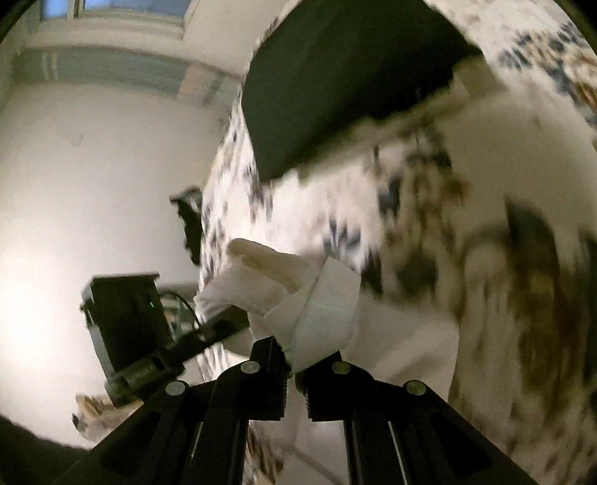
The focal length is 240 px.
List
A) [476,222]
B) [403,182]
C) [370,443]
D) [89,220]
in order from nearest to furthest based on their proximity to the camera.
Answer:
1. [370,443]
2. [476,222]
3. [403,182]
4. [89,220]

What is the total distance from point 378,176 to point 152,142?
7.076 ft

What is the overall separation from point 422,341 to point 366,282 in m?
0.06

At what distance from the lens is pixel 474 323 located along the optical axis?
9.5 cm

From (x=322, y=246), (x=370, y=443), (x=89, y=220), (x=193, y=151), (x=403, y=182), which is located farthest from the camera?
(x=193, y=151)

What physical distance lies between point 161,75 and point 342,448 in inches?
88.13

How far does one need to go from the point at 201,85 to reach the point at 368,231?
6.758 feet

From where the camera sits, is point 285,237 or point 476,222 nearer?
point 476,222

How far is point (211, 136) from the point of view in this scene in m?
1.97

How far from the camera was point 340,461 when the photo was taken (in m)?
0.13

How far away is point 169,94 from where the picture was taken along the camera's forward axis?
1604 millimetres

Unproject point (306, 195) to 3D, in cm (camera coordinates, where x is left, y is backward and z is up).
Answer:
(-0.9, -24.5, 4.8)

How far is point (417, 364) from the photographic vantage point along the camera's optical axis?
0.377ft

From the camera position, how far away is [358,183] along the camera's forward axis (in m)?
0.19

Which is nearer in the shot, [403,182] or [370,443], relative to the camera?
[370,443]

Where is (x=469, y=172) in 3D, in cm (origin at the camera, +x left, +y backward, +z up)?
(-9.8, -11.0, 4.2)

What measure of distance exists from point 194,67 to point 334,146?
2026 mm

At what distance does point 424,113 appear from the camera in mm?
139

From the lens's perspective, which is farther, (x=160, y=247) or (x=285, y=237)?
(x=160, y=247)

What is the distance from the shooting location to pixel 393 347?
13.1 cm

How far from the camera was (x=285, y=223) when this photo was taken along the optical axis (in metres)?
0.27

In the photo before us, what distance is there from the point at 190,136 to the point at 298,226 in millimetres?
2105

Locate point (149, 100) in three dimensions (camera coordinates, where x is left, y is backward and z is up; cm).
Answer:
(132.2, -160.1, 131.4)
